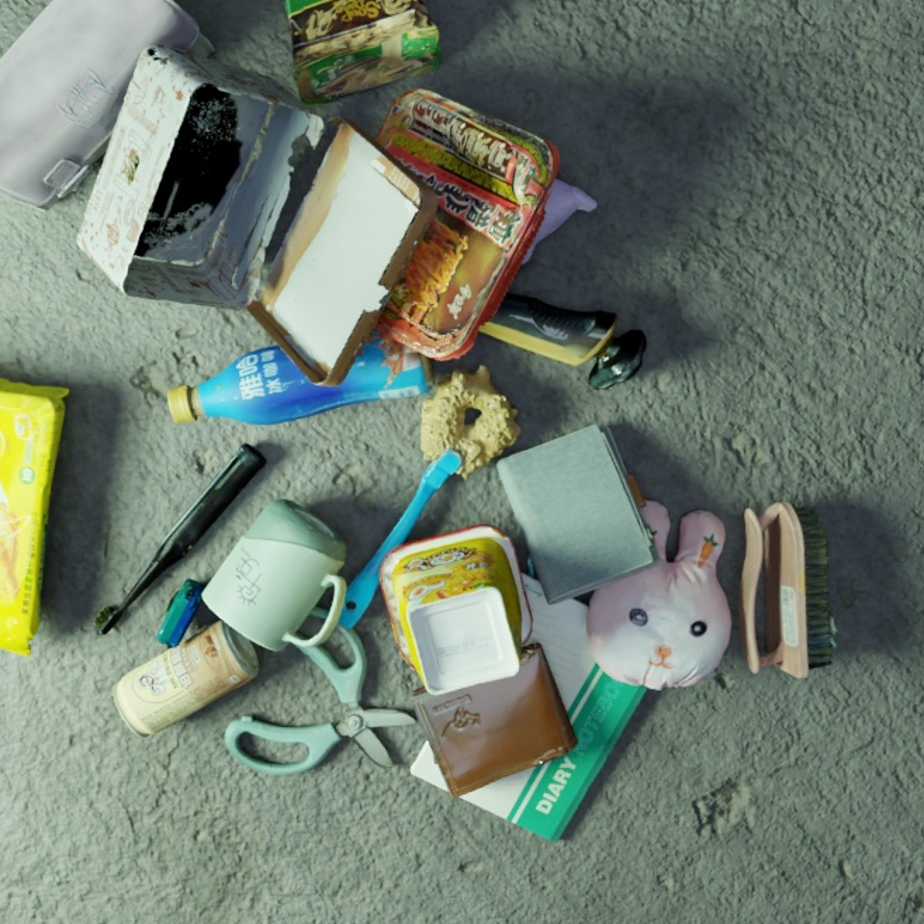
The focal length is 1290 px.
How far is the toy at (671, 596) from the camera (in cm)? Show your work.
Opposite edges: (656, 501), (656, 690)
Physical span across the line of sight ≈ 16.0 cm
Span in pixels = 690 - 501 = 189 px
Distance from the camera = focal length * physical span / span in pixels = 1290 * 16.0 / 189 = 109.2 cm
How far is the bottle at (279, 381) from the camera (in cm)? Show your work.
Opposite edges: (168, 408), (422, 358)
Physical span across the line of sight ≈ 21.4 cm
Span in pixels = sqrt((422 - 168)^2 + (408 - 358)^2) = 259 px
Distance from the camera = focal length * physical span / span in pixels = 1290 * 21.4 / 259 = 106.6 cm
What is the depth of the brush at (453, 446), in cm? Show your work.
Opposite edges: (516, 415), (340, 618)
Physical span across the line of sight ≈ 22.8 cm
Span in pixels = sqrt((516 - 340)^2 + (618 - 415)^2) = 269 px
Distance from the camera = focal length * physical span / span in pixels = 1290 * 22.8 / 269 = 109.3 cm
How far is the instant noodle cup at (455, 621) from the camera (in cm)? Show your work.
Opposite edges: (439, 534), (478, 684)
Physical span across the line of sight ≈ 12.5 cm
Span in pixels = sqrt((478 - 439)^2 + (684 - 534)^2) = 155 px
Distance from the camera = focal length * physical span / span in pixels = 1290 * 12.5 / 155 = 104.0 cm
